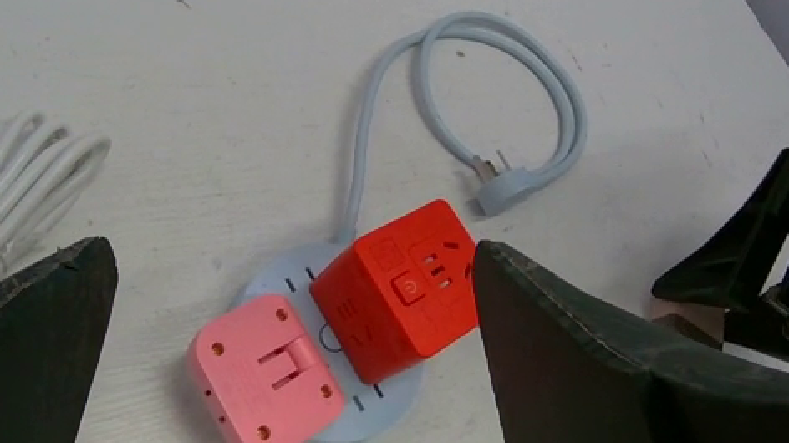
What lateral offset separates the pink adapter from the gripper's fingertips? Left 1.6 cm
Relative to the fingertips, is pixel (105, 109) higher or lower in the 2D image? Higher
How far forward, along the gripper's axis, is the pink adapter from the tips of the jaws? 3.1 cm
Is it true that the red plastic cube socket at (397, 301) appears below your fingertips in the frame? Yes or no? Yes
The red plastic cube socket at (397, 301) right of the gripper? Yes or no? Yes
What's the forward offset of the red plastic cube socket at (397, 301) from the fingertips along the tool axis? 5.7 cm
